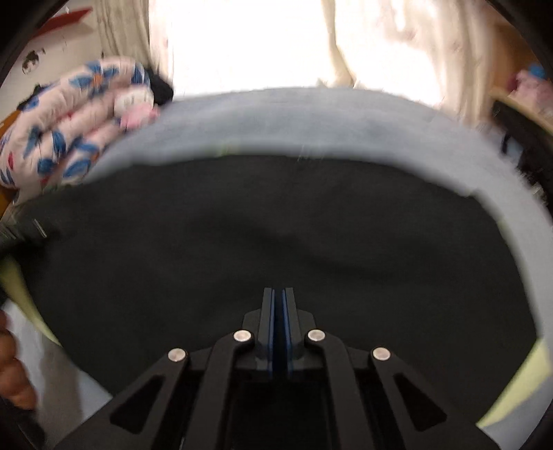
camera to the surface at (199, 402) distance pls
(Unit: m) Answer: Looks like 0.043 m.
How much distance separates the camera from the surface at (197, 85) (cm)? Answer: About 89.4 cm from the camera.
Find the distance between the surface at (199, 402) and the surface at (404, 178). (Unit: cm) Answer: Close to 31.4 cm.
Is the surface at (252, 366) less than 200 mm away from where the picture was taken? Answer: yes
